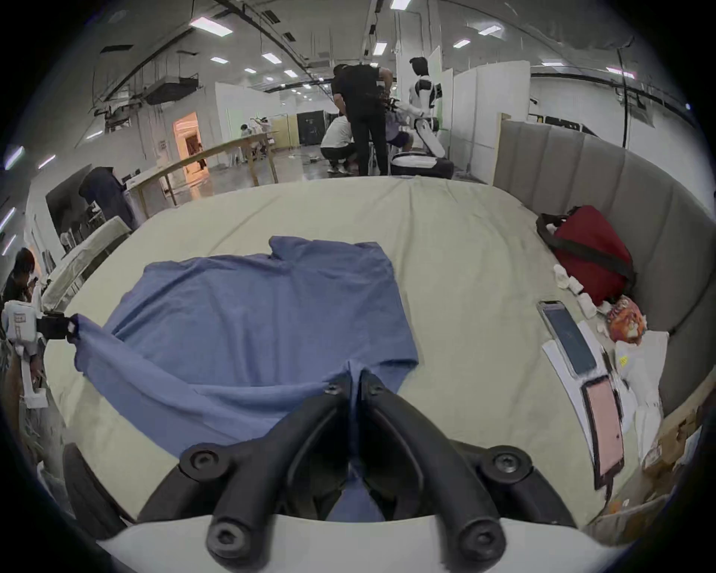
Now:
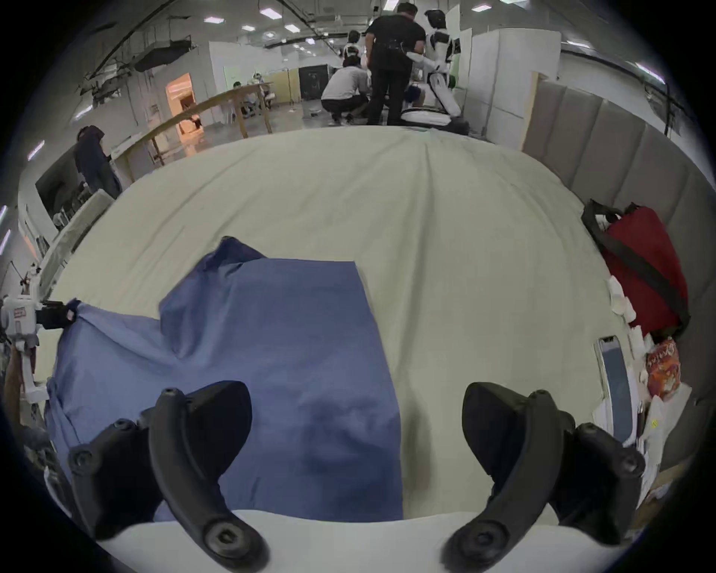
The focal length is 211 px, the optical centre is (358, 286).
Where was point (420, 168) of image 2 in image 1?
[404, 212]
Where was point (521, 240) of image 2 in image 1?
[473, 251]
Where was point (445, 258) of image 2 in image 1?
[418, 265]
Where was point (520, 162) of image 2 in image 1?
[488, 195]
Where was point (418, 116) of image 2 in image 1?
[406, 161]
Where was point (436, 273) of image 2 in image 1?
[412, 273]
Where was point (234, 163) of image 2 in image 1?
[262, 207]
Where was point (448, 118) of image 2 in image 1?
[434, 160]
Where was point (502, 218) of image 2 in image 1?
[461, 240]
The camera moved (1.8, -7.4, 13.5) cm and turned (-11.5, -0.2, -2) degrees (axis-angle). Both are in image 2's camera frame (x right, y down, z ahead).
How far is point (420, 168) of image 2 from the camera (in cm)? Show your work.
Same point in image 1: (404, 212)
Lens distortion: too large to triangulate
Depth by eye ≈ 34.6 cm
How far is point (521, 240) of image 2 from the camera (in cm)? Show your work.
Same point in image 1: (473, 251)
Lens distortion: too large to triangulate
Depth by eye ≈ 22.8 cm
